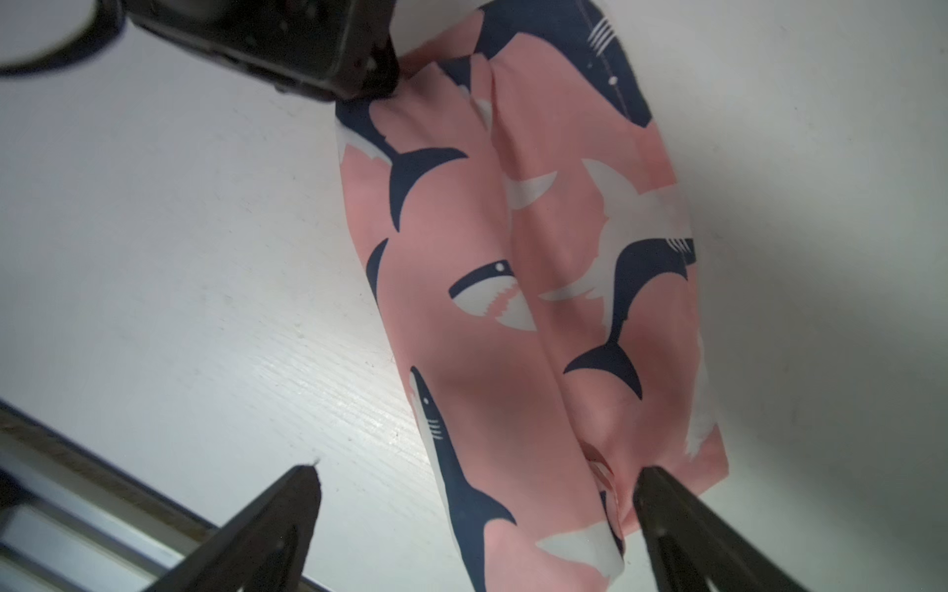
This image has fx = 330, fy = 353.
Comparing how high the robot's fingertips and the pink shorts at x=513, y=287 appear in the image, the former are lower.
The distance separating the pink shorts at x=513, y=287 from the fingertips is 0.074 meters.
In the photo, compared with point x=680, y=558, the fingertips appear higher.
